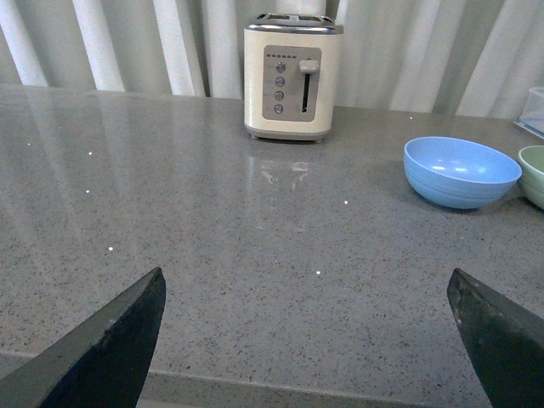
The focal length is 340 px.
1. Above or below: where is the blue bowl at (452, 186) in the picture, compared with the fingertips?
above
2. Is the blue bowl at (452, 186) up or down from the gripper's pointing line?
down
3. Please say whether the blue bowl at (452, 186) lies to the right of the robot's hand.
yes
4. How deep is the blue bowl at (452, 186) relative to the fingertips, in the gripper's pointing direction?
approx. 26.6 centimetres
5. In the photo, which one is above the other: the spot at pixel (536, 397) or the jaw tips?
the jaw tips
